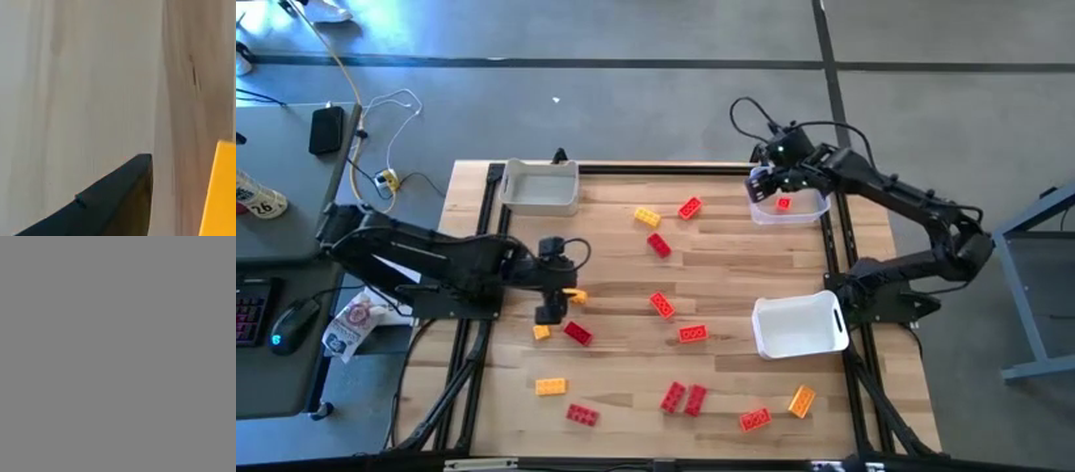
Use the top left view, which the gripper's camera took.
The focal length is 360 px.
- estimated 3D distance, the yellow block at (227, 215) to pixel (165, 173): 0.051 metres
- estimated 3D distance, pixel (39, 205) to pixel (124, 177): 0.152 metres
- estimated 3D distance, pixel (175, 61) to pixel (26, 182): 0.116 metres
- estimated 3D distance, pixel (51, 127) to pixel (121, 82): 0.051 metres
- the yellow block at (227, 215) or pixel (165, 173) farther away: pixel (165, 173)
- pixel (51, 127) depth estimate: 0.232 metres
